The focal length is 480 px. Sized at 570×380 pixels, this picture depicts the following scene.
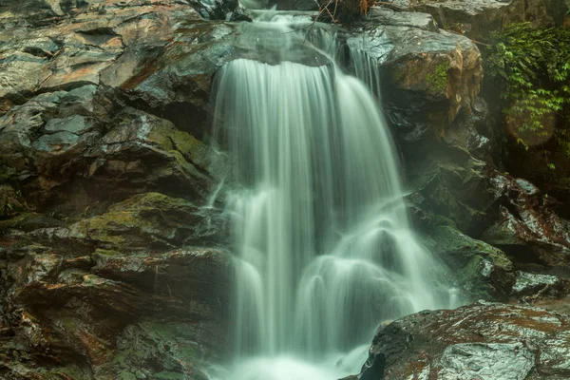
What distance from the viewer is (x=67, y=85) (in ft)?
25.8

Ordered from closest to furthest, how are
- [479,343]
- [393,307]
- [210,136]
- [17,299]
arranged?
[479,343] → [17,299] → [393,307] → [210,136]

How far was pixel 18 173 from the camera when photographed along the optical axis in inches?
268

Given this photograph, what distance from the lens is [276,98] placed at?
7691 mm

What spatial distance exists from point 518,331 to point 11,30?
10.2 m

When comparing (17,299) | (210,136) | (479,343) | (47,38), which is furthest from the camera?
(47,38)

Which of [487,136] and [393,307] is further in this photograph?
[487,136]

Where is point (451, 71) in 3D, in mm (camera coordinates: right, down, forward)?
(2771, -1966, 7914)

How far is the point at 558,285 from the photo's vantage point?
6805 mm

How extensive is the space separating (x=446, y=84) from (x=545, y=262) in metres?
3.25

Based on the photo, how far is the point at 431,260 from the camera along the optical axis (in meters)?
6.98

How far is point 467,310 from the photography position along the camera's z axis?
4.52m

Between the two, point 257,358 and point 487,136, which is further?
point 487,136

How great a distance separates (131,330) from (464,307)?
11.8 feet

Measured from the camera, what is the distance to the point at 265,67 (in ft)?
25.6

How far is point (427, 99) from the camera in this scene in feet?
25.7

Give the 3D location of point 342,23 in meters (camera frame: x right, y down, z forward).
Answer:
(1.12, -3.24, 9.25)

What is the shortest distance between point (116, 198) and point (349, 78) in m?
4.28

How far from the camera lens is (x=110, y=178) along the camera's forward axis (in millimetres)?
6617

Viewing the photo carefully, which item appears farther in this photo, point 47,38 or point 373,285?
point 47,38

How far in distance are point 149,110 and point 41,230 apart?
8.09ft

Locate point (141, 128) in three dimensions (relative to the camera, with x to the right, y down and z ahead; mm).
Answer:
(-2060, -877, 6816)

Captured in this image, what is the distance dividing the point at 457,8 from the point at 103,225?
8.46 m
